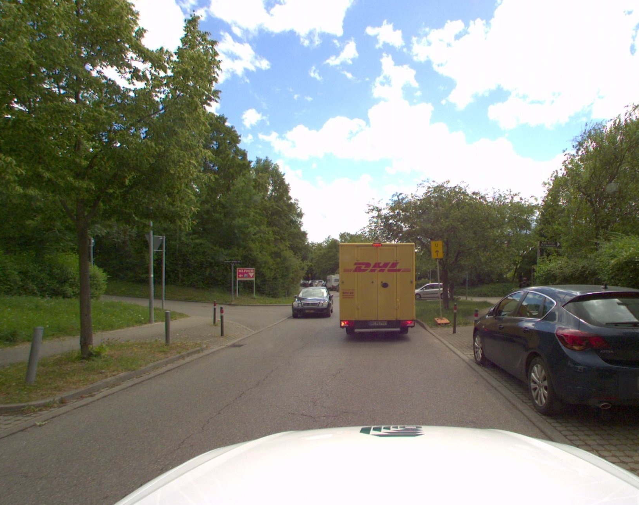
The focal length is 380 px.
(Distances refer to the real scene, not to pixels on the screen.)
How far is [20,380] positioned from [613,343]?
7557 millimetres

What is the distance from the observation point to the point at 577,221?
15499 millimetres

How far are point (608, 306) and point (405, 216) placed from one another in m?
11.5

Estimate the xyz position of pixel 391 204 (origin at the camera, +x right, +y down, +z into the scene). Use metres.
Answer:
(3.66, -2.31, 18.39)

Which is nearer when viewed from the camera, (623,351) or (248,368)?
(623,351)

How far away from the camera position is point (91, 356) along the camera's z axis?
7480 mm

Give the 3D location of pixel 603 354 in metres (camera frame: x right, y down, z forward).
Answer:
(2.85, 0.99, 3.30)

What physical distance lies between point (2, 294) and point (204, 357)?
29.7 feet

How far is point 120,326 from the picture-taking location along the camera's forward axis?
12.7m

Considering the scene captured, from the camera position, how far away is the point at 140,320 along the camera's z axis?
13.8 metres

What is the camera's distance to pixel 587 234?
13080 mm

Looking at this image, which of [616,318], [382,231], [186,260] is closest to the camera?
[616,318]

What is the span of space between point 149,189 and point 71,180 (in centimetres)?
105

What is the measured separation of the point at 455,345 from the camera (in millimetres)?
8498

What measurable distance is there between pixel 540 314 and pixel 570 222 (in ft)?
40.6

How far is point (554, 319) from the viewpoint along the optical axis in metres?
3.88

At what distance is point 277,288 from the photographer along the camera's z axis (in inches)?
1194

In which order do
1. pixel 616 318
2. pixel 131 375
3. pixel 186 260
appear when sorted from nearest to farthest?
pixel 616 318 < pixel 131 375 < pixel 186 260

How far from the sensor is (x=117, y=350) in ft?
27.9

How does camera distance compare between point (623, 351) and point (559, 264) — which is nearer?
point (623, 351)

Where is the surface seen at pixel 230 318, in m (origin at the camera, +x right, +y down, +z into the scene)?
(-3.65, 2.83, 17.12)

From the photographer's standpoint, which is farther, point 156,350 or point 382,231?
point 382,231

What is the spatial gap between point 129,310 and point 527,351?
1410 cm
